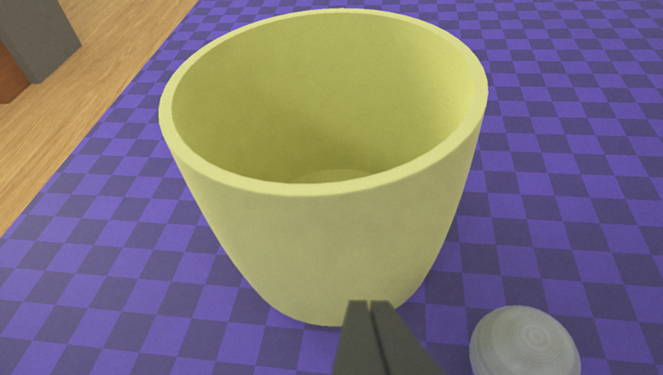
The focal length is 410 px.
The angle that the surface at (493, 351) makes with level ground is 50 degrees.
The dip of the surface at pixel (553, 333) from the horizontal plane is 23 degrees.
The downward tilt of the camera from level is 47 degrees.
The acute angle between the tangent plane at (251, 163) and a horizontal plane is 84 degrees.
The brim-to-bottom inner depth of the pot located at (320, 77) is 0.099 metres.
